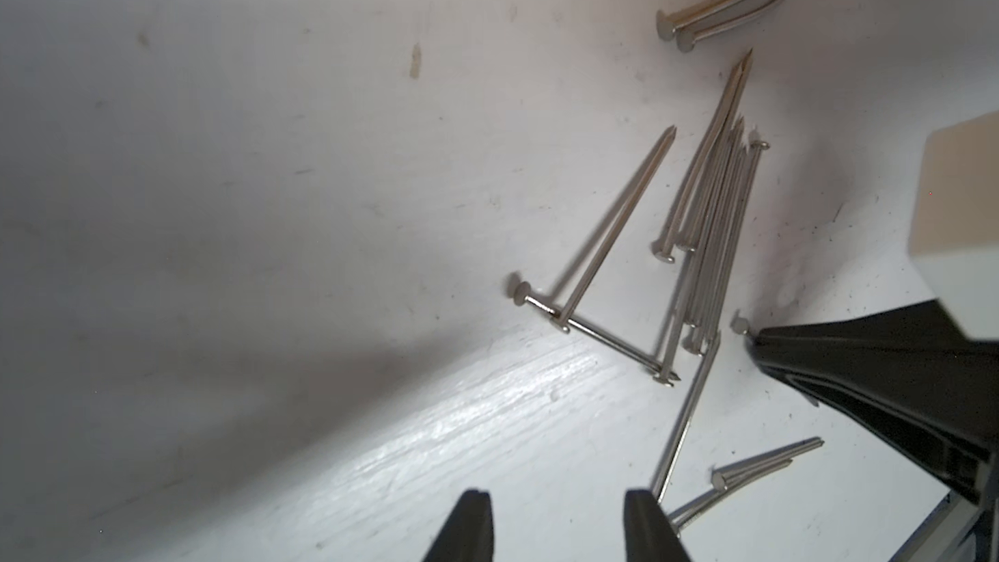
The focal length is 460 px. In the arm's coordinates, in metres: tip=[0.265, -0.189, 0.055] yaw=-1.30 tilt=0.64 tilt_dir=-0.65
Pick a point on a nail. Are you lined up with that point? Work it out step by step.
Nail: pixel (669, 136)
Spot straight below the gripper: (487, 423)
Offset right in the picture ≈ 0.065 m
Offset up in the picture ≈ 0.080 m
Picture right, in the arm's axes = (cos(yaw), sin(yaw)) = (cos(-1.30), sin(-1.30)) = (0.267, -0.964)
Picture up, in the arm's axes = (-sin(yaw), cos(yaw)) = (0.964, 0.267)
Move = offset right × picture right + offset up × picture up = 0.065 × (0.267, -0.964) + 0.080 × (0.964, 0.267) = (0.094, -0.041) m
New position = tip + move = (0.265, -0.189) + (0.094, -0.041) = (0.359, -0.230) m
Length of the move = √(0.094² + (-0.041)²) = 0.103 m
Lined up (within 0.02 m)? 0.103 ≥ 0.02, so no
